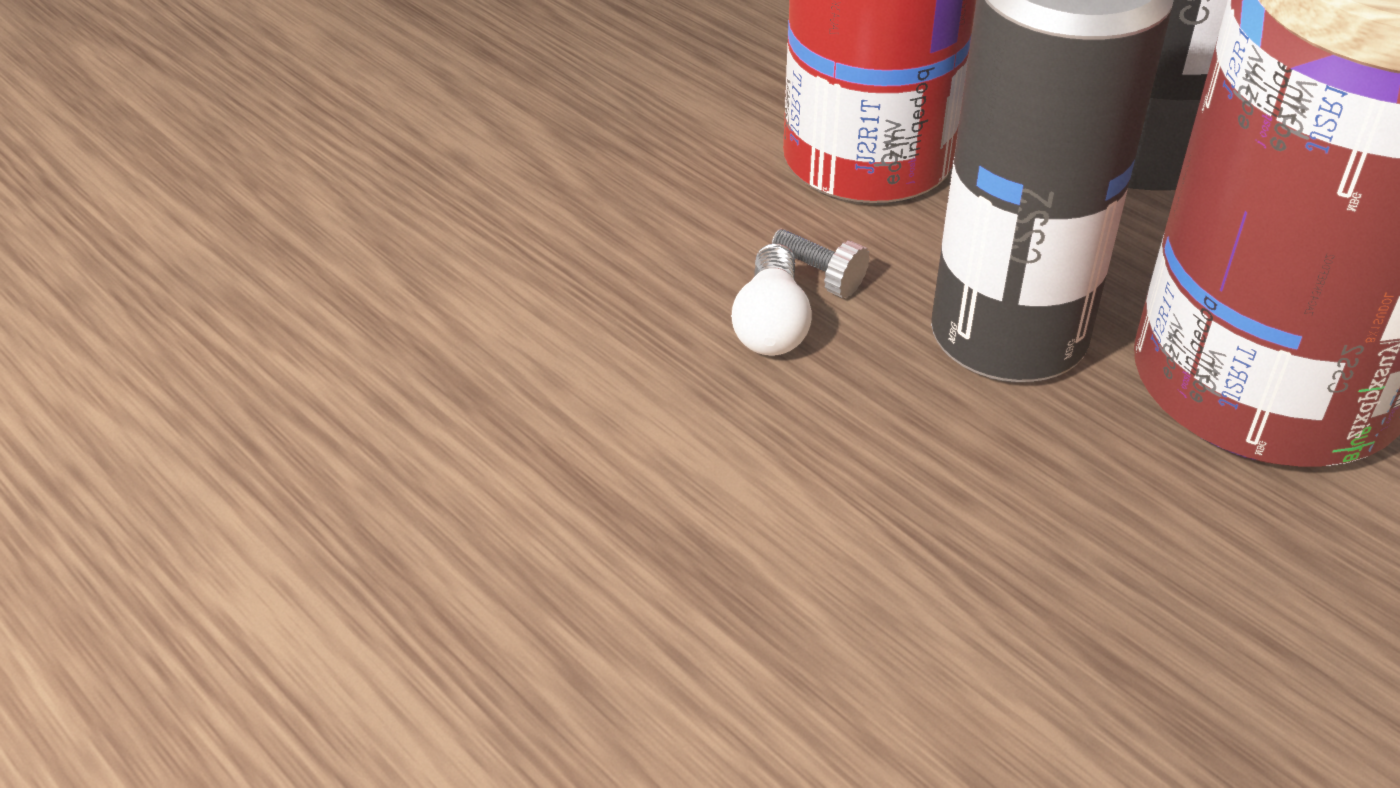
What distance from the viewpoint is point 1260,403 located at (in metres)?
0.431

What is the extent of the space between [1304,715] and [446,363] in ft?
0.922

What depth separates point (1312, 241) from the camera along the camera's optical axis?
390 millimetres

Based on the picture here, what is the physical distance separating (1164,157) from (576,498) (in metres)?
0.263

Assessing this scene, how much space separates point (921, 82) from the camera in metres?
0.510

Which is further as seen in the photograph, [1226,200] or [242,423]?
[242,423]

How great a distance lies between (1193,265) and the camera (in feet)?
1.398

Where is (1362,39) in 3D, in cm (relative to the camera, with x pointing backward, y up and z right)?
(-35.4, 8.6, 16.1)

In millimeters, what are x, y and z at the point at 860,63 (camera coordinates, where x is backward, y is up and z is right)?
(-503, 114, 55)

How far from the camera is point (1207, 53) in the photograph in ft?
1.685

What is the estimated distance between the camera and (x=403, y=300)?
1.671 feet

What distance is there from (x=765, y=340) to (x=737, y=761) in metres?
0.149

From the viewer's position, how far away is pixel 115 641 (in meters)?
0.404

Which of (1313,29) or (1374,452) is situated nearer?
(1313,29)

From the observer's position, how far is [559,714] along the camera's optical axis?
38.7 cm

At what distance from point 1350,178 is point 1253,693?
0.138m

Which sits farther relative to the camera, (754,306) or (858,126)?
(858,126)
